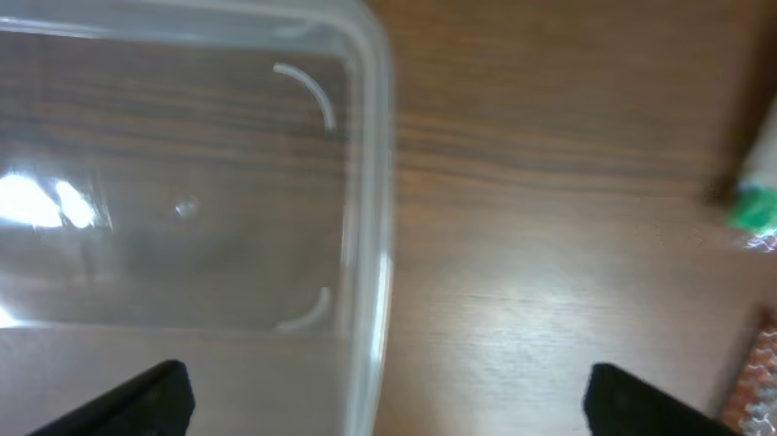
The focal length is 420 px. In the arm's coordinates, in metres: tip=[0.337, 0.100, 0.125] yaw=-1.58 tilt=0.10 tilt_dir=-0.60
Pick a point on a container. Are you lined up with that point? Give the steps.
Container: at (186, 116)
Spot straight below the gripper: (371, 205)
Offset right in the image ≈ -0.091 m
Offset up in the image ≈ 0.048 m
Image right, in the arm's axes = (cos(yaw), sin(yaw)) = (cos(-1.58), sin(-1.58)) = (-0.009, -1.000)
Image up, in the arm's axes = (-sin(yaw), cos(yaw)) = (1.000, -0.009)
Move = offset right × image right + offset up × image up = -0.091 × (-0.009, -1.000) + 0.048 × (1.000, -0.009) = (0.049, 0.091) m
Target = tip + move = (0.337, 0.100) + (0.049, 0.091) = (0.386, 0.191) m
Distance to move = √(0.049² + 0.091²) = 0.103 m
Lined up (within 0.02 m)? 0.103 ≥ 0.02, so no
